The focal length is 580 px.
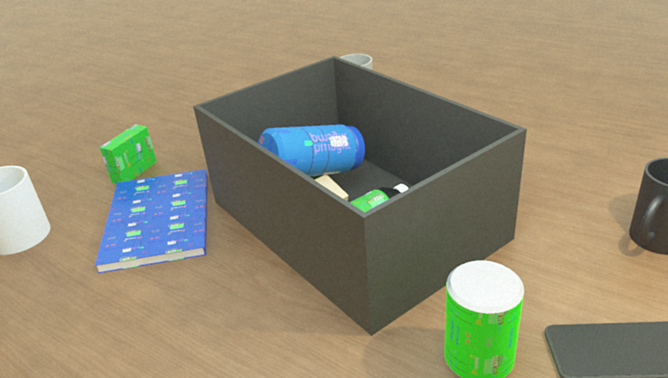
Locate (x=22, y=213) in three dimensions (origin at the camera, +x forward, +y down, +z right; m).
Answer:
(0.842, 0.035, -0.453)

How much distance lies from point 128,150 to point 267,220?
35.0 cm

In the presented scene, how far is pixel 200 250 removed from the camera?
816 millimetres

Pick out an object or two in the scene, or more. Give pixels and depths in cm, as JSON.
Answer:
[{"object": "book", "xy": [155, 221], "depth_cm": 87.3}, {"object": "mug", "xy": [20, 212], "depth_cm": 83.9}, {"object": "jar", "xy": [317, 147], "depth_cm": 81.4}]

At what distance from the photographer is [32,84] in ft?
4.72

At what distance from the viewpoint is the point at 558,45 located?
1380 mm

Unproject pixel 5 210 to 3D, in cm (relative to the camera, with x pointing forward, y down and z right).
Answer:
(82.4, 3.1, -46.7)

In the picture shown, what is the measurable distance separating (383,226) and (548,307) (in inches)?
9.51

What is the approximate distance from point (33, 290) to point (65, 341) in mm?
127

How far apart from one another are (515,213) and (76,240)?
63.9 cm

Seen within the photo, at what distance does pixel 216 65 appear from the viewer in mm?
1448

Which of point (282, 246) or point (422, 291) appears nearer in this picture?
point (422, 291)

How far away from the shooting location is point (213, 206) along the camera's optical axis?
92.1cm

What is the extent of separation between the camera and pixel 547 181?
905 mm

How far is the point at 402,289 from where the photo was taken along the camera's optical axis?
672 mm

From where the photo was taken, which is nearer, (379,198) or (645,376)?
(645,376)

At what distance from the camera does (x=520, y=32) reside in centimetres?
147.3
